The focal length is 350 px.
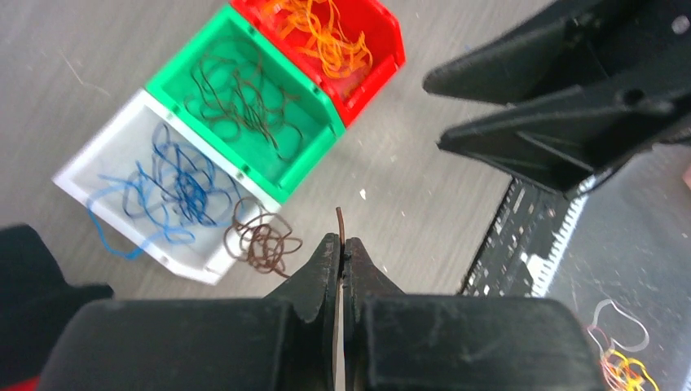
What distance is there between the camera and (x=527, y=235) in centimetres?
53.2

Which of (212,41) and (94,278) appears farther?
(94,278)

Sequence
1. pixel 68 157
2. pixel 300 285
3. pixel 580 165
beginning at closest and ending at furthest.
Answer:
pixel 300 285 < pixel 580 165 < pixel 68 157

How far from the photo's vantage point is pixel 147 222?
14.87 inches

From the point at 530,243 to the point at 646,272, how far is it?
0.771 ft

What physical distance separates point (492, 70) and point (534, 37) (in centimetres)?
2.5

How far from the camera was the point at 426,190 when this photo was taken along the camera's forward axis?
1.625ft

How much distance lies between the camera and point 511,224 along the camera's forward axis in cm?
52.6

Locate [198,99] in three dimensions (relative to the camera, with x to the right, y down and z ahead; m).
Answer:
(-0.176, -0.117, 0.420)

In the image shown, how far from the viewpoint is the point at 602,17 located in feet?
0.567

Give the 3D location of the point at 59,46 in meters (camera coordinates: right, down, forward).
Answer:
(-0.322, -0.170, 0.392)

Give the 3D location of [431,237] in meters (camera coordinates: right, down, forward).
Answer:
(0.122, 0.056, 0.499)

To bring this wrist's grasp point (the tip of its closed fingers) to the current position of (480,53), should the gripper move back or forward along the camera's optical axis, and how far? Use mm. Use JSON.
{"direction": "forward", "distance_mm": 40}

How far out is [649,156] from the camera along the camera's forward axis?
0.582 m

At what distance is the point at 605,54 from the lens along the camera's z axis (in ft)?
0.594

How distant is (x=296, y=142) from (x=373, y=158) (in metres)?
0.106

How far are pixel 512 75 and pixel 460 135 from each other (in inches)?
2.45

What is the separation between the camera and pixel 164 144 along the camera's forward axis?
0.391m

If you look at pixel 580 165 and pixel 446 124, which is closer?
pixel 580 165

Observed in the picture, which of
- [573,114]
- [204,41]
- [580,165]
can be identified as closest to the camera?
[573,114]

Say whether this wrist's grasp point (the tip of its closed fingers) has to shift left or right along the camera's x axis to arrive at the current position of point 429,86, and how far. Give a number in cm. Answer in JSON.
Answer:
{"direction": "right", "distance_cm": 5.1}

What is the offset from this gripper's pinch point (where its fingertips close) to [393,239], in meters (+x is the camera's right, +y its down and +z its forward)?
(0.070, 0.040, 0.337)

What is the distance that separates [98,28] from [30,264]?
11.50 inches

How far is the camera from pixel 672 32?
15.4 cm

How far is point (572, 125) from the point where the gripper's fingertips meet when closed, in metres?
0.123

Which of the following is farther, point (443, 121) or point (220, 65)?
point (443, 121)

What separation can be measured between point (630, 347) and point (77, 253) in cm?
81.8
